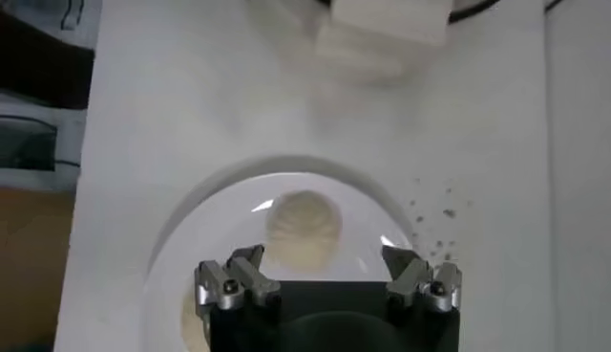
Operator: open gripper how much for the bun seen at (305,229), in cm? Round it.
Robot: 8 cm, roughly.
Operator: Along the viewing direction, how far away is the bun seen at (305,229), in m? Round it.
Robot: Estimated at 0.34 m.
